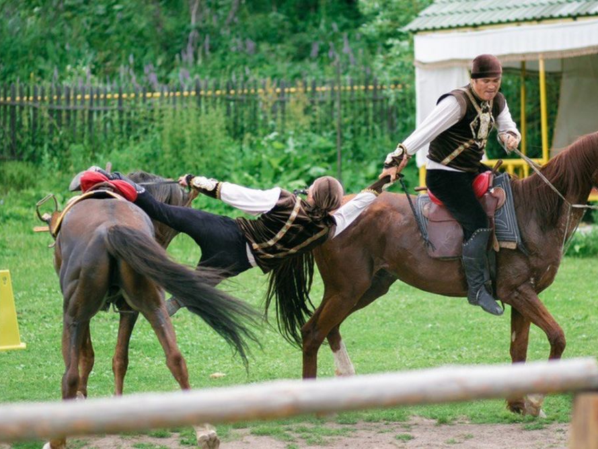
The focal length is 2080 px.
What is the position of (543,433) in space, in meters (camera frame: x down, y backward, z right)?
(1.30, -12.90, 1.52)

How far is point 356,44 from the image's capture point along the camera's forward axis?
151 ft

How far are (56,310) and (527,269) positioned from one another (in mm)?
8581

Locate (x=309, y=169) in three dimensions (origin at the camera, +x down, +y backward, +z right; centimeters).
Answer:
(-86, -3284, 16)

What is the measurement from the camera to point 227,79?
1451 inches

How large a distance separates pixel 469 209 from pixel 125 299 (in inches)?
112

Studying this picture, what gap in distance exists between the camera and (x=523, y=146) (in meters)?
32.5

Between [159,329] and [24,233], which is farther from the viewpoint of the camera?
[24,233]

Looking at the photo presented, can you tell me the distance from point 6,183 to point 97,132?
242 centimetres

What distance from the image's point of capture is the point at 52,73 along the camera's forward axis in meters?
39.9

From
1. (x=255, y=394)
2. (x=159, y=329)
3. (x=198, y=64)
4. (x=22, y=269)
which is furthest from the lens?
(x=198, y=64)

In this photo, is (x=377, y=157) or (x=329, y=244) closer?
(x=329, y=244)

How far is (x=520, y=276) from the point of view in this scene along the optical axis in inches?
548

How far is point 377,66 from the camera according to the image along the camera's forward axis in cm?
3790

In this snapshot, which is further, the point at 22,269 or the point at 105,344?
the point at 22,269

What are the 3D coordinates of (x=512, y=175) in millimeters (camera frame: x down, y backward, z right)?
(-352, -14881, 1529)

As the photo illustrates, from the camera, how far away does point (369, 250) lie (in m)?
14.5

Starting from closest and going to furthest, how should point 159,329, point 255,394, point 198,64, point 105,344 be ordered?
point 255,394 → point 159,329 → point 105,344 → point 198,64

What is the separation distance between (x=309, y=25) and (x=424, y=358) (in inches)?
1317

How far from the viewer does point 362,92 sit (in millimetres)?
35650

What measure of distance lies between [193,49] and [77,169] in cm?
1445

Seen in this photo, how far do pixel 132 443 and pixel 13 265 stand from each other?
13378 millimetres

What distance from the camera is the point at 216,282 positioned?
39.9 ft
